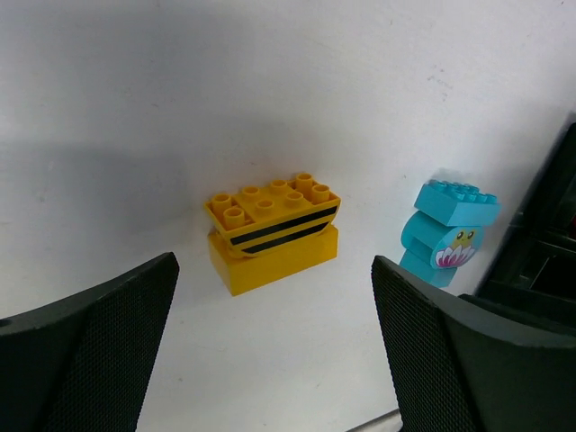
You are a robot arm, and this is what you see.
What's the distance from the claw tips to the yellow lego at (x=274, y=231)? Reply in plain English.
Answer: The yellow lego at (x=274, y=231) lies roughly 20 millimeters from the fingertips.
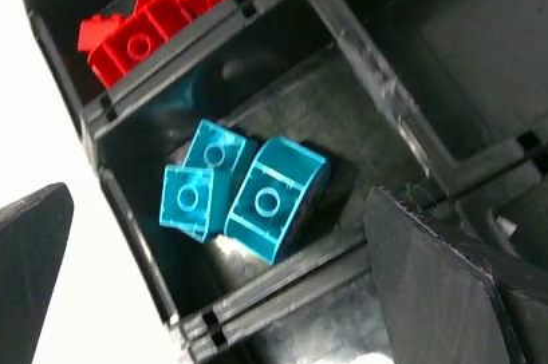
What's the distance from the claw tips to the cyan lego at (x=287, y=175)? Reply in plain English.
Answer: The cyan lego at (x=287, y=175) lies roughly 128 millimeters from the fingertips.
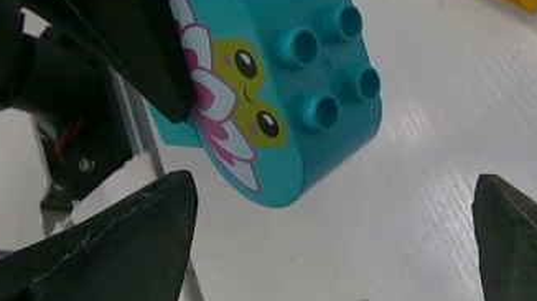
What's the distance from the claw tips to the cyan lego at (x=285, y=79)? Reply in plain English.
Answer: The cyan lego at (x=285, y=79) lies roughly 27 millimeters from the fingertips.
